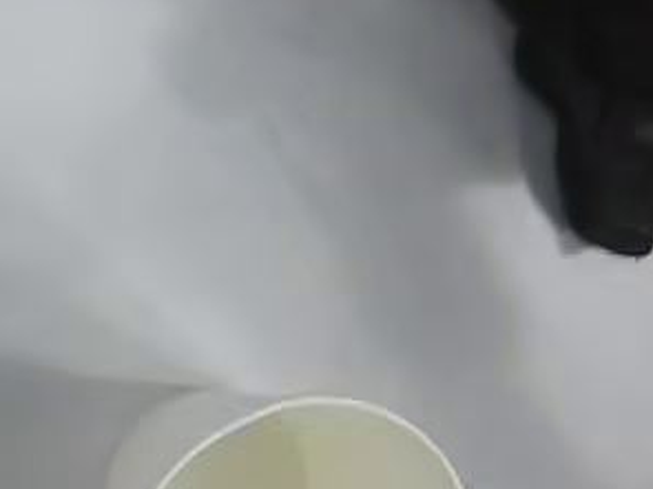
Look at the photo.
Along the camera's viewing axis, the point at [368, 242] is 11.3 in out.
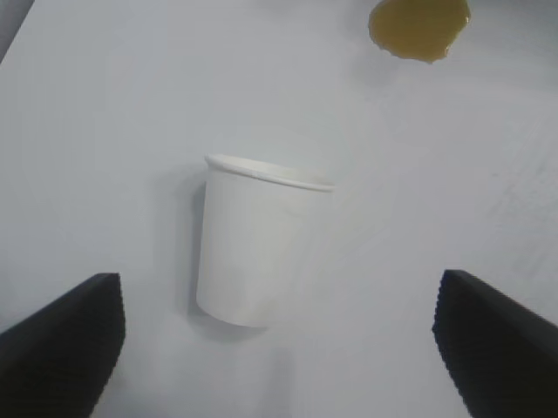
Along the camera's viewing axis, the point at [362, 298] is 9.7 in out.
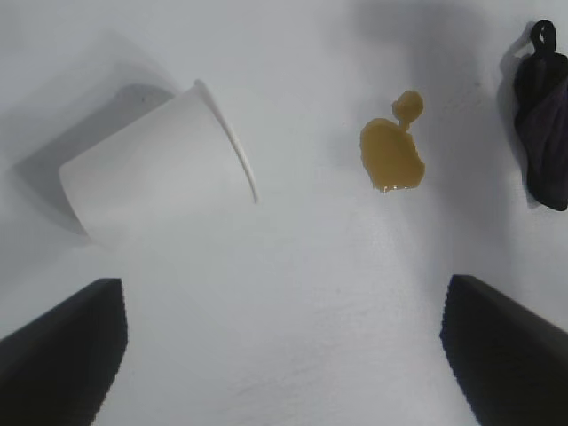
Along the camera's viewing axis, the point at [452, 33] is 11.6 in out.
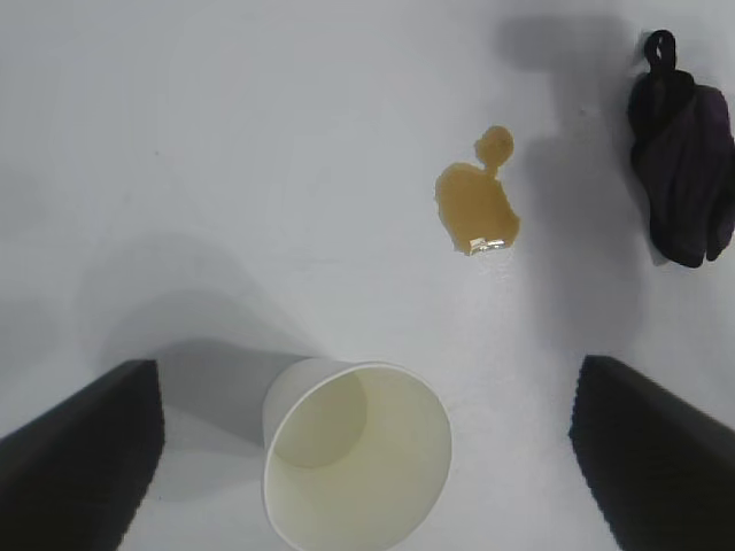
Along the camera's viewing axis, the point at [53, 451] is 3.3 in out.
